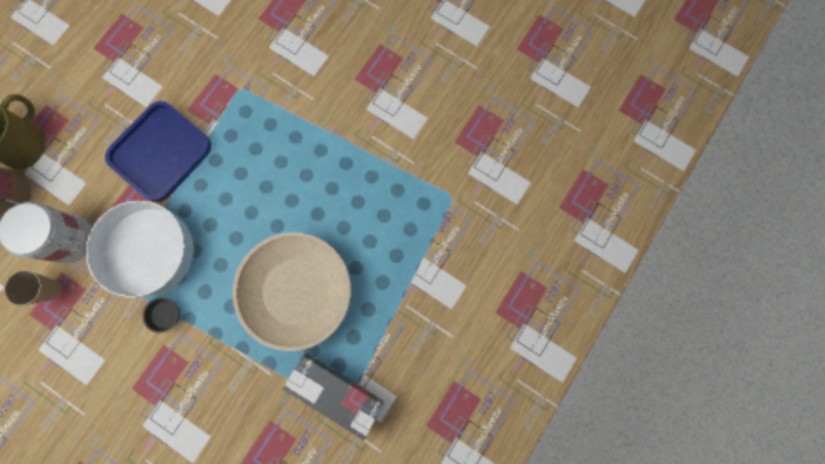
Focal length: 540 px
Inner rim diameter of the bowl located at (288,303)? About 0.16 metres
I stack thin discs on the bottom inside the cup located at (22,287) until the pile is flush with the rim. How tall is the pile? About 0.06 metres
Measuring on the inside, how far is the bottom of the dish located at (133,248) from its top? About 0.05 metres
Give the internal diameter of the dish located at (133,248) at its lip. About 0.13 metres
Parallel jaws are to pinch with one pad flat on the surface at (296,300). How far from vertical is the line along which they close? About 0°
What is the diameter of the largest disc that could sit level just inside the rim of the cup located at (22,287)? About 0.05 metres
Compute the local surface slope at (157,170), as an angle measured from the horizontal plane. About 0°
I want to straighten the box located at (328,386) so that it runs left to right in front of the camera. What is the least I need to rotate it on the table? About 30°
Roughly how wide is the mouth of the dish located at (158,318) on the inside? About 0.05 metres
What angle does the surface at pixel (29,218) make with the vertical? About 90°
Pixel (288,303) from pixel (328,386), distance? About 0.14 metres
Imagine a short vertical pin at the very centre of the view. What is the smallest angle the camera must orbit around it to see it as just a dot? About 10°
